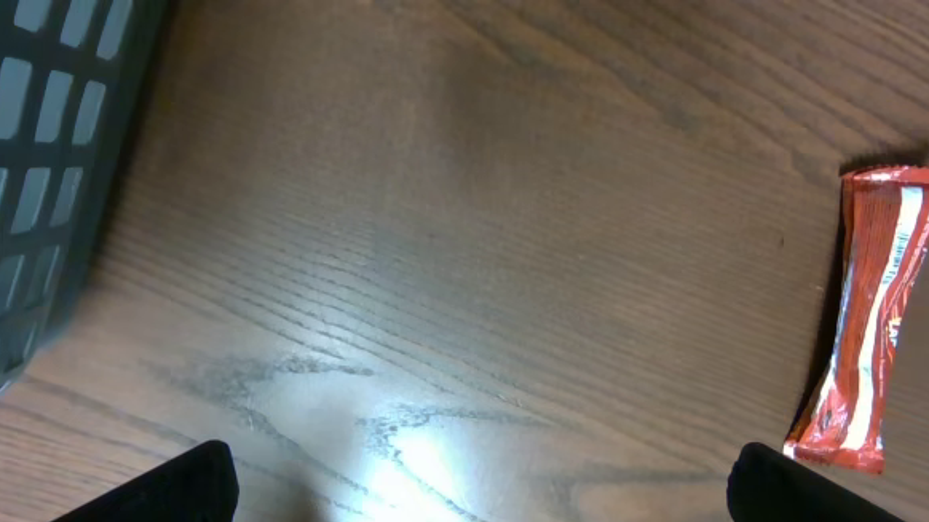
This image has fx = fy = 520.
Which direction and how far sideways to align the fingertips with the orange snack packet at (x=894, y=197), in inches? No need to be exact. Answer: Around 9 in right.
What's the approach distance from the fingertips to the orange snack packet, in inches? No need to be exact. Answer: About 8 in.
